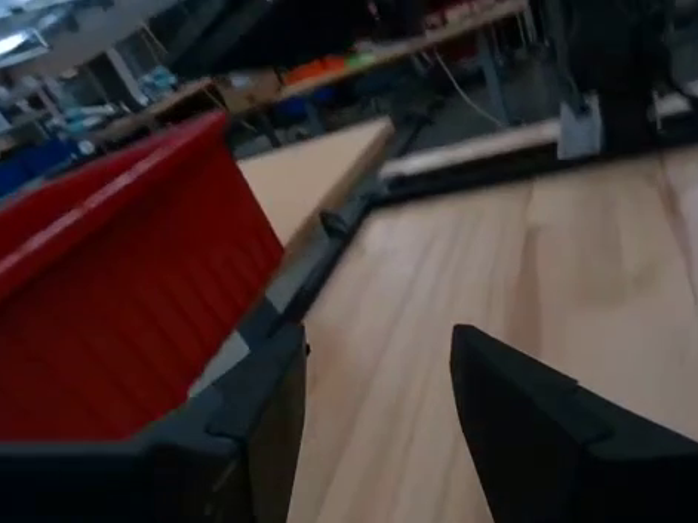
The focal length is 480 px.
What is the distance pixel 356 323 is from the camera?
53.2cm

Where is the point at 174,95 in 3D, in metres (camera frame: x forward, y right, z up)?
(3.471, -1.269, 1.204)

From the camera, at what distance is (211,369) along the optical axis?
0.52 meters

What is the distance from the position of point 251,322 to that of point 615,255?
39.4 cm

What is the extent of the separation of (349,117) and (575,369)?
4.21 m

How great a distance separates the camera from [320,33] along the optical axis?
263 millimetres

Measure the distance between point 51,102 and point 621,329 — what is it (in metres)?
5.87

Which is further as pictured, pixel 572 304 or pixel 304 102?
pixel 304 102

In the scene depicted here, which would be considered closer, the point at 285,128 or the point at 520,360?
the point at 520,360

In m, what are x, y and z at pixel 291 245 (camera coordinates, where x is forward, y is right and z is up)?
(0.705, -0.085, 0.024)

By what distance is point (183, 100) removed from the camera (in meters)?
3.40

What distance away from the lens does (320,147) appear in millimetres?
1065

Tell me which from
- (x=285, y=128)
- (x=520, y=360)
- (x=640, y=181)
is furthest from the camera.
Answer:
(x=285, y=128)

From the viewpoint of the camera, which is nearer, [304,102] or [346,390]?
[346,390]

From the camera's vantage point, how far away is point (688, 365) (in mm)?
330

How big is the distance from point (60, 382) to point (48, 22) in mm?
6071

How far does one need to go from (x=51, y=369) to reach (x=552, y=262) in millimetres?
453

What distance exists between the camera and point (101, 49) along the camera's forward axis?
4.95 meters

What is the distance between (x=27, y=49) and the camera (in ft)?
16.39

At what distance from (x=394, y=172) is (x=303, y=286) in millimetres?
311

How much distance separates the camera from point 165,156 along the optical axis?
0.47 meters

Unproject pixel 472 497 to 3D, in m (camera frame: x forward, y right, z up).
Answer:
(0.316, 0.082, -0.156)

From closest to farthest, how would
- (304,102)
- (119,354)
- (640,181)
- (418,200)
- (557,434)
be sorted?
(557,434) < (119,354) < (640,181) < (418,200) < (304,102)
